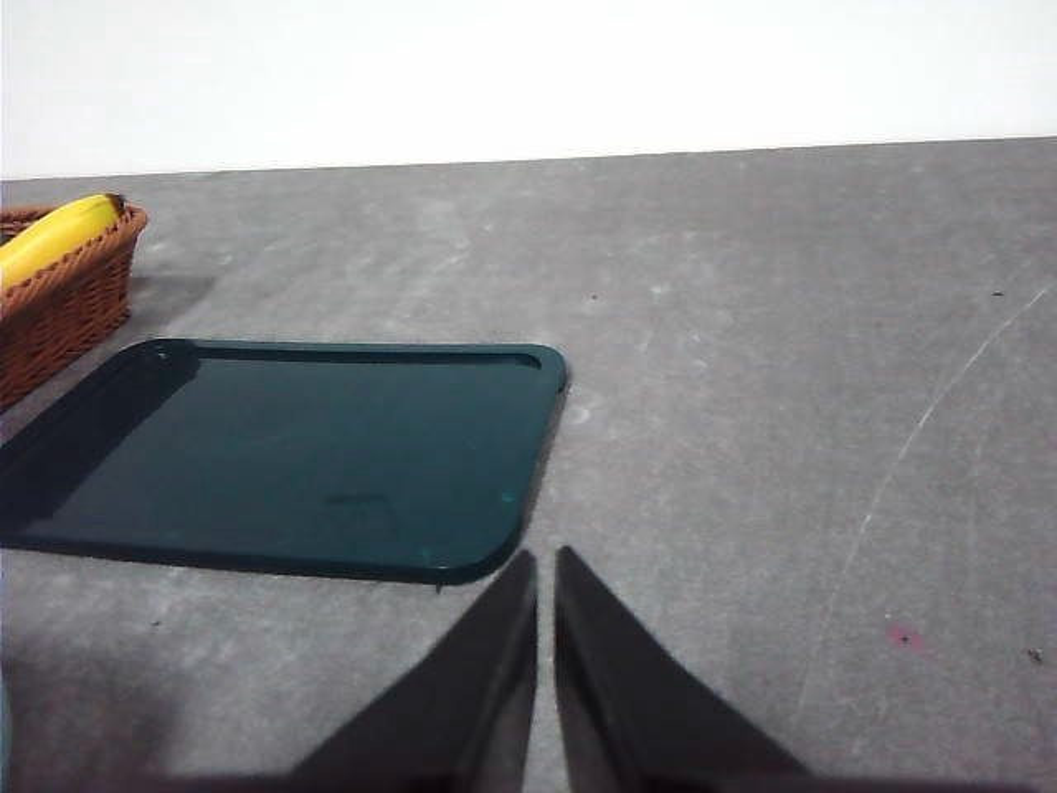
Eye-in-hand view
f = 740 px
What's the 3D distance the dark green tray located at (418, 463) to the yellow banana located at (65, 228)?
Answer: approximately 289 millimeters
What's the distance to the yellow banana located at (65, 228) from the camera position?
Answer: approximately 449 millimeters
